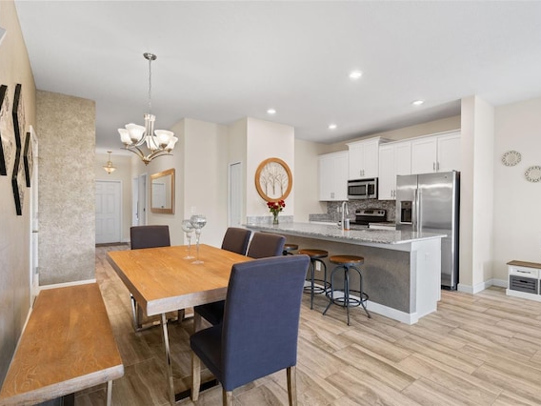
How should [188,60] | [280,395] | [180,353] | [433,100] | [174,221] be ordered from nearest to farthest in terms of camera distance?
[280,395], [180,353], [188,60], [433,100], [174,221]

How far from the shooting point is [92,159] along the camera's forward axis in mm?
4192

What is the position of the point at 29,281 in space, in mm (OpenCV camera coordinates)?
(-2481, 810, 3091)

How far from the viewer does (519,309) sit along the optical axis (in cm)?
330

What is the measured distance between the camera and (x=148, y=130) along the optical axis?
304 cm

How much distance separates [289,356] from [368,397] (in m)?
0.69

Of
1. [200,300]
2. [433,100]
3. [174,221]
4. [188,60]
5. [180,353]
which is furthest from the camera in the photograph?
[174,221]

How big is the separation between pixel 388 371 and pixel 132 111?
15.6 ft

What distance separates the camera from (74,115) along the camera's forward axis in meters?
4.12

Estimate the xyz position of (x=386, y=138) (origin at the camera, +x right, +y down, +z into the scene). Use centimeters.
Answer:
(220, -122, 546)

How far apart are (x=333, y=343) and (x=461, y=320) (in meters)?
1.52

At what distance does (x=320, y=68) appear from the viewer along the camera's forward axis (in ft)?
10.1

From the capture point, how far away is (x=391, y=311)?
3.03 meters

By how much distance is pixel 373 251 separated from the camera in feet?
10.6

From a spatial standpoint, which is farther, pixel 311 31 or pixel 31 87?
pixel 31 87

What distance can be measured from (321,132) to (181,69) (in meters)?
3.43

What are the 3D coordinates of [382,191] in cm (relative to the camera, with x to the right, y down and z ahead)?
(207, -22, 533)

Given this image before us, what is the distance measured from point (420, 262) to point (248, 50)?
271 centimetres

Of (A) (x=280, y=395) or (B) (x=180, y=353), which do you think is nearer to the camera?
(A) (x=280, y=395)

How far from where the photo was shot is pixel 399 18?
224cm

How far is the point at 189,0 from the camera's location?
211 cm

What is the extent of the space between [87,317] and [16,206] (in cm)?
108

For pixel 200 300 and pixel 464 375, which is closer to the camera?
pixel 200 300
